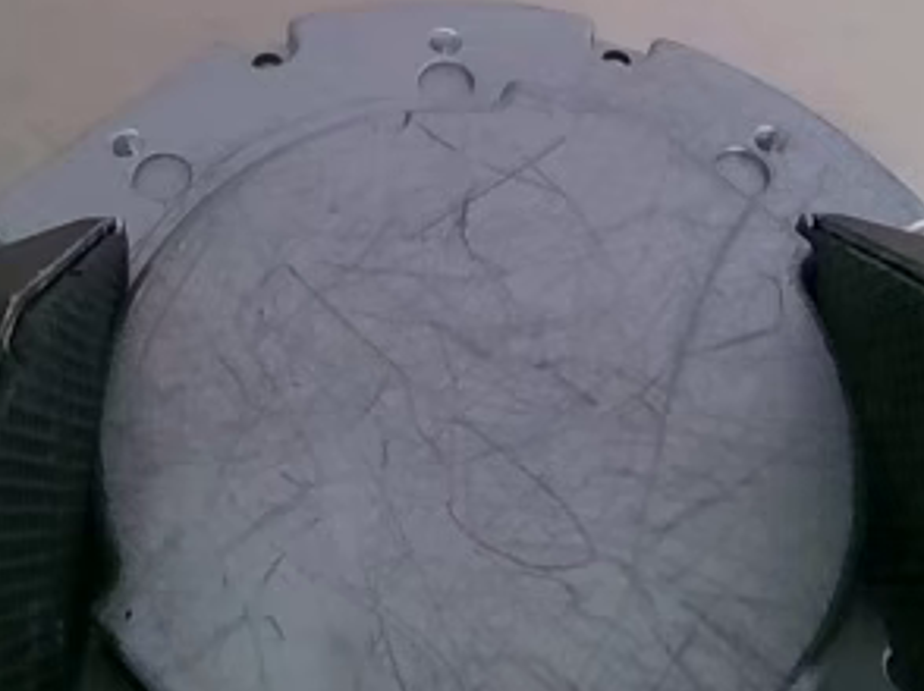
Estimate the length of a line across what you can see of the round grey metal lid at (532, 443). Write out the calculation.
Real span: about 5.3 cm
Endpoints: (117, 356), (849, 511)
Span in the image = sqrt((849 - 117)^2 + (511 - 356)^2) = 748 px
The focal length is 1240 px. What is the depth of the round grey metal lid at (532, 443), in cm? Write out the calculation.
Distance from the camera = focal length * real span / span in the image = 1240 * 5.3 / 748 = 8.8 cm
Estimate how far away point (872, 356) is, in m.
0.087
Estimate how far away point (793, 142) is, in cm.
10.9
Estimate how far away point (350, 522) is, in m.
0.083
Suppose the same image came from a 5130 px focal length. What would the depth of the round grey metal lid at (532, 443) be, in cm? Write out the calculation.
Distance from the camera = focal length * real span / span in the image = 5130 * 5.3 / 748 = 36.3 cm
